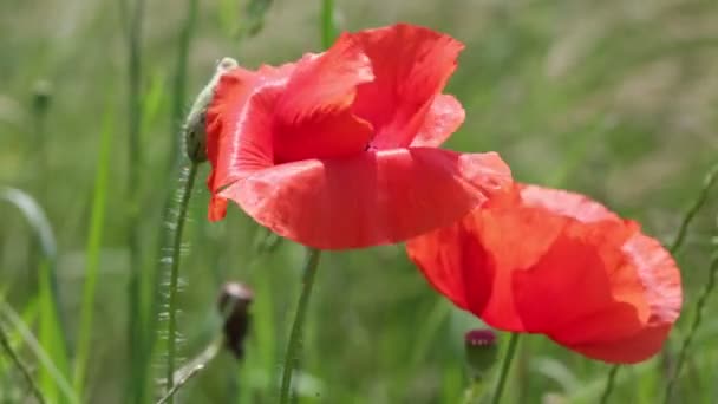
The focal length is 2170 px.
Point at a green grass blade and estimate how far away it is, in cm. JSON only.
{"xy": [92, 254], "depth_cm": 66.1}
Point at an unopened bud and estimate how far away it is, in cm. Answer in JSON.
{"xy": [200, 113], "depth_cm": 46.7}
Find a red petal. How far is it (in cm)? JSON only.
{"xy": [369, 195], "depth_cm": 42.4}
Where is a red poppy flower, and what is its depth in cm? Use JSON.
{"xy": [348, 143], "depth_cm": 43.8}
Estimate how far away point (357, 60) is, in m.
0.45
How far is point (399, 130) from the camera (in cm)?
45.9
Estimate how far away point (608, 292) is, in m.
0.49
